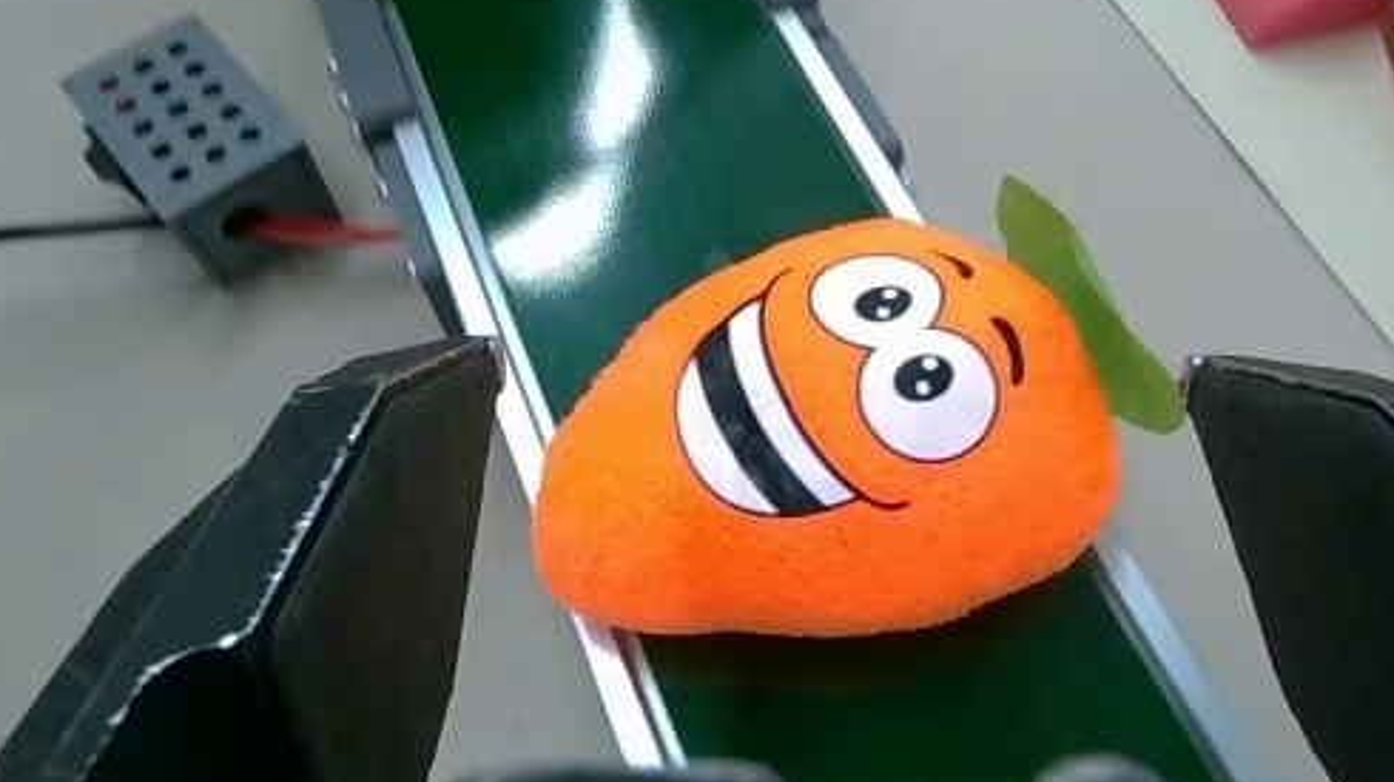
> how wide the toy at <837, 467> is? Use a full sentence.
Measured across, the toy at <837, 467> comes to 0.092 m.
